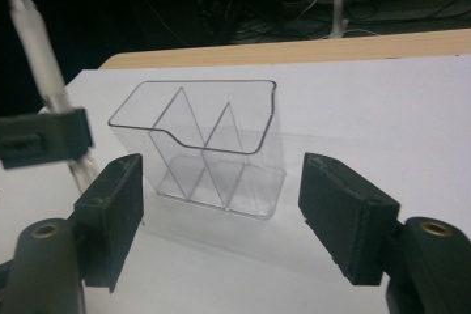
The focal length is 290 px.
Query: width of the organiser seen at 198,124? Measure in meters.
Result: ~0.131 m
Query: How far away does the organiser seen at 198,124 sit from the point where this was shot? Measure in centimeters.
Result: ~27.8 cm
